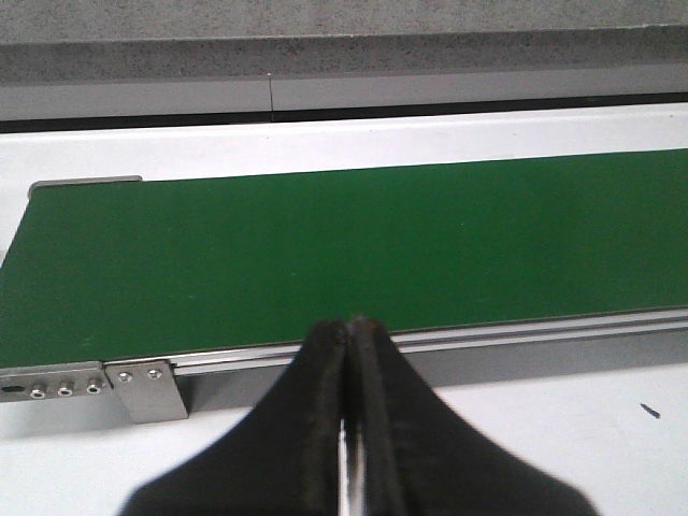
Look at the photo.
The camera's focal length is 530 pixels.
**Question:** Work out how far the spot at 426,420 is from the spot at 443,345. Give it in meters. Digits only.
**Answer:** 0.249

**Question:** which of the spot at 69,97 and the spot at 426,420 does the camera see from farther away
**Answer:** spot at 69,97

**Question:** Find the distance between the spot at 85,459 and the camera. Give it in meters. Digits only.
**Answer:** 0.317

